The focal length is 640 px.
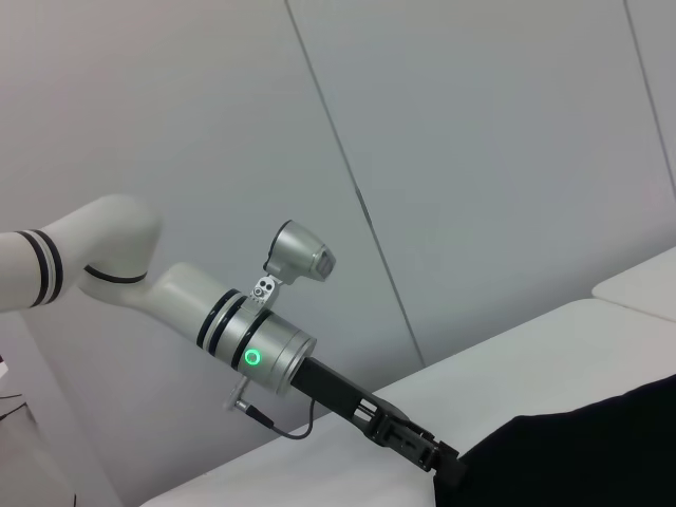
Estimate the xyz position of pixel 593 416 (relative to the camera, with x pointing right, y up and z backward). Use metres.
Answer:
(0.210, -0.136, -0.545)

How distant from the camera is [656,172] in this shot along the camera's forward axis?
0.850 metres

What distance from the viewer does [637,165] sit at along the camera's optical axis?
0.843m

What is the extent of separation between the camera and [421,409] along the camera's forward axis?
26.63 inches

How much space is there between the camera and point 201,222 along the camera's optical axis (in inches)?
29.58

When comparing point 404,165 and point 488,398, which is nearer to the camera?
point 488,398

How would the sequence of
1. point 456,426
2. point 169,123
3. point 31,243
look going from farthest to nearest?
point 169,123 → point 456,426 → point 31,243

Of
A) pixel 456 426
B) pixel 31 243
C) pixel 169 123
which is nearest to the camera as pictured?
pixel 31 243

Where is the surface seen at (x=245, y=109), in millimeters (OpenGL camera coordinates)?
(-113, 168, -736)

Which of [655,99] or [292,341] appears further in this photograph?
[655,99]

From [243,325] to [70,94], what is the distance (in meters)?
0.363

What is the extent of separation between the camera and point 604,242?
85.6cm

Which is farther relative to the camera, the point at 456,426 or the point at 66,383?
the point at 66,383

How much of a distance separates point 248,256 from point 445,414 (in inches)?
11.67

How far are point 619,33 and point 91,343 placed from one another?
74.4cm

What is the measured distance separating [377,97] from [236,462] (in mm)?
454

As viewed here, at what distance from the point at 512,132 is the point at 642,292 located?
24.5 centimetres

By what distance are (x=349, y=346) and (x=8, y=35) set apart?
1.700 feet

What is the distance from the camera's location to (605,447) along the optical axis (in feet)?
1.630

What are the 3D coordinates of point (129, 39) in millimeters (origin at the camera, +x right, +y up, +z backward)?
(-232, 234, -697)

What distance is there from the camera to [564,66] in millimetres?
799

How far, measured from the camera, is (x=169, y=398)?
0.783m

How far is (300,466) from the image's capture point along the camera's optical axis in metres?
0.657
